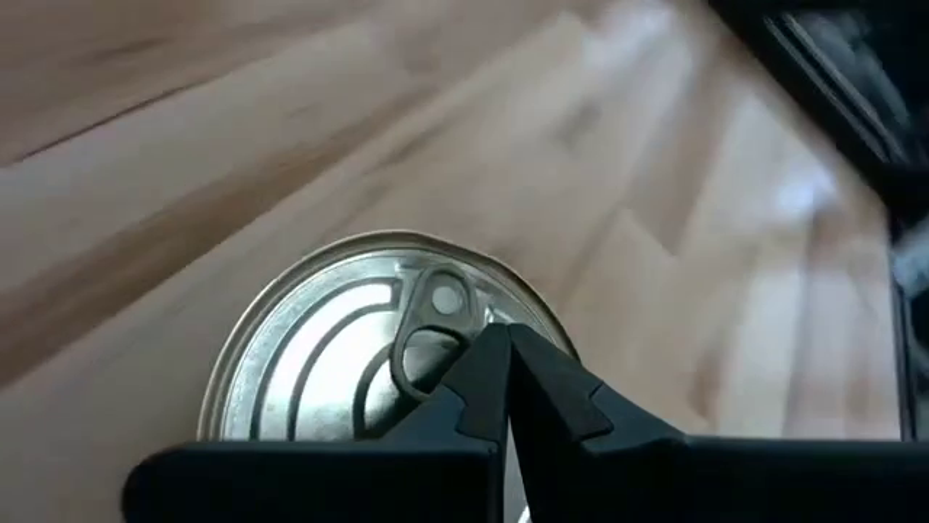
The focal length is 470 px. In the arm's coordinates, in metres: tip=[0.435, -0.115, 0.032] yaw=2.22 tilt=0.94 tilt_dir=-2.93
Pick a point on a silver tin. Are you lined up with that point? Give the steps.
Silver tin: at (301, 384)
Where the gripper would land if lowered straight down: (429, 385)
Gap right in the image ≈ -0.037 m
Gap up in the image ≈ -0.003 m
Image right, in the arm's axes = (cos(yaw), sin(yaw)) = (cos(2.22), sin(2.22)) = (-0.605, 0.797)
Image up, in the arm's axes = (-sin(yaw), cos(yaw)) = (-0.797, -0.605)
Move = gap right × image right + gap up × image up = -0.037 × (-0.605, 0.797) + (-0.003) × (-0.797, -0.605) = (0.025, -0.028) m
Target = tip + move = (0.435, -0.115) + (0.025, -0.028) = (0.460, -0.143) m
Distance to move = √(0.025² + (-0.028)²) = 0.038 m
Lined up (within 0.02 m)? 0.038 ≥ 0.02, so no
